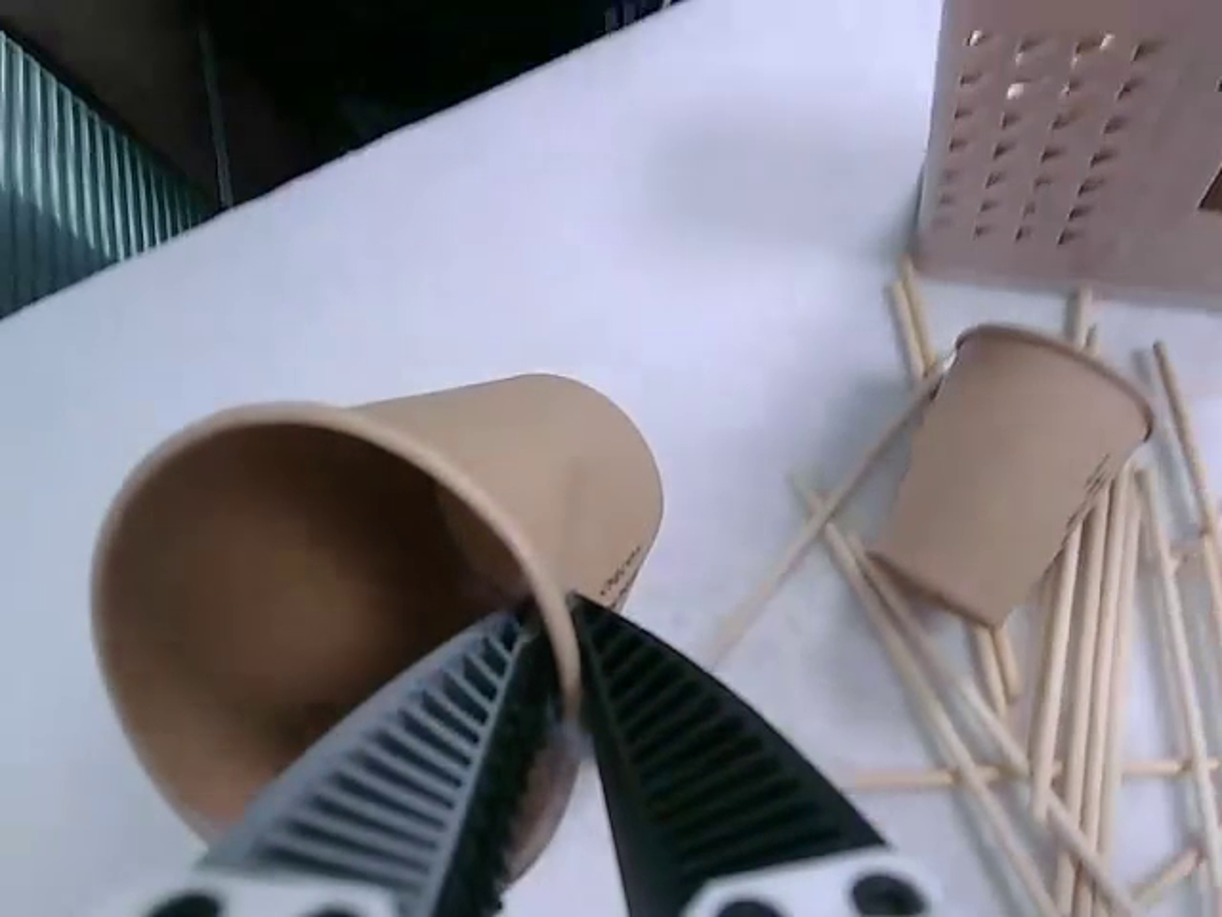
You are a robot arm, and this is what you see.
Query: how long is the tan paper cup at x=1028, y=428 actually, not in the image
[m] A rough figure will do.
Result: around 0.09 meters
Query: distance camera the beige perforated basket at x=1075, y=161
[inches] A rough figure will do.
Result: 11 inches, roughly.
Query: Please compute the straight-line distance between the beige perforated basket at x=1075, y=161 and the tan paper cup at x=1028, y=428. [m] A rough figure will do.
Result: The distance is about 0.10 meters.
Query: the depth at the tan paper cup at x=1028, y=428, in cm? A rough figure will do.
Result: That's 27 centimeters.
